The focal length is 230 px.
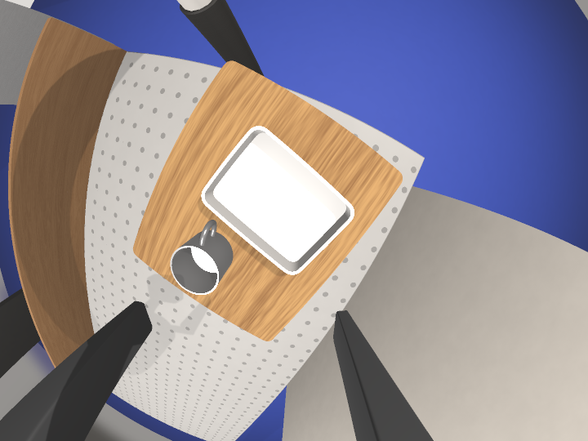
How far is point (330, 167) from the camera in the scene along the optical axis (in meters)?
0.378

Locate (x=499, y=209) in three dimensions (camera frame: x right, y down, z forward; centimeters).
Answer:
(128.0, -6.9, 102.5)

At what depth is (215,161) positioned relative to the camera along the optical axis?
383mm

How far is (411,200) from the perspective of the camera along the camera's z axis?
91.3 cm

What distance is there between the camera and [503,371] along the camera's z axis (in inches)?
9.28

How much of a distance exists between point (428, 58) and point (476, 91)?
0.351m

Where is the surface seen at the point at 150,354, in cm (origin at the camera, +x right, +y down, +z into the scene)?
(-45.1, 42.3, 53.7)

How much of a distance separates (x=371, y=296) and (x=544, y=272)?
2.360 ft

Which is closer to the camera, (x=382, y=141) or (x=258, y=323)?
(x=382, y=141)

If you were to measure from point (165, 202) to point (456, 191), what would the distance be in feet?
4.249

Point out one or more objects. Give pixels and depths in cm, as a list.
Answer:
- mug (198, 265): 43.3 cm
- tray (276, 201): 39.4 cm

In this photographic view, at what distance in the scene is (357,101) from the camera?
936mm

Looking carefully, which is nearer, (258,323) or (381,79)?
(258,323)

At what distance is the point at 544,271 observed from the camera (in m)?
0.243

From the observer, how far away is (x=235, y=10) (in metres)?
0.813

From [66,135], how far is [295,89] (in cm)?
90.9

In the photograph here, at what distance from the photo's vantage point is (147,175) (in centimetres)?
39.3

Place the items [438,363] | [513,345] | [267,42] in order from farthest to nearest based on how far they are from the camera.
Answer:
1. [267,42]
2. [438,363]
3. [513,345]
